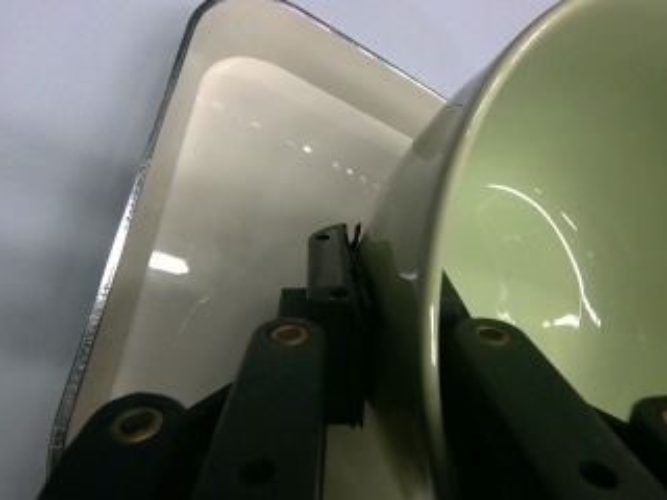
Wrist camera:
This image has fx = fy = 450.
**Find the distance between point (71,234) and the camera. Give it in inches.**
3.8 in.

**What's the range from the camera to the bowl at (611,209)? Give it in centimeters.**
15.7 cm.

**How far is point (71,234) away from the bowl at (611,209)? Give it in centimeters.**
16.4 cm.

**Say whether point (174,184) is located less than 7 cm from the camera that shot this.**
No.

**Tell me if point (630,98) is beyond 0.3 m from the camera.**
No.

